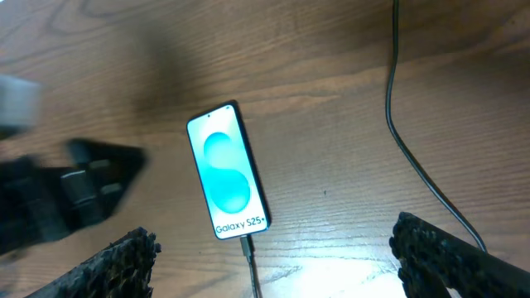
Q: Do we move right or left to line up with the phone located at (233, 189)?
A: Left
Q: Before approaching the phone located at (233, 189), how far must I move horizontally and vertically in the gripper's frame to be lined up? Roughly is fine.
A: Left: 4 centimetres; down: 11 centimetres
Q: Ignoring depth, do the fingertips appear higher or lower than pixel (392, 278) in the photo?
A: Higher
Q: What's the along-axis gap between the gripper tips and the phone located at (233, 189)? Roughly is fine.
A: 20 centimetres
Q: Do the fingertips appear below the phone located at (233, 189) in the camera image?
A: Yes
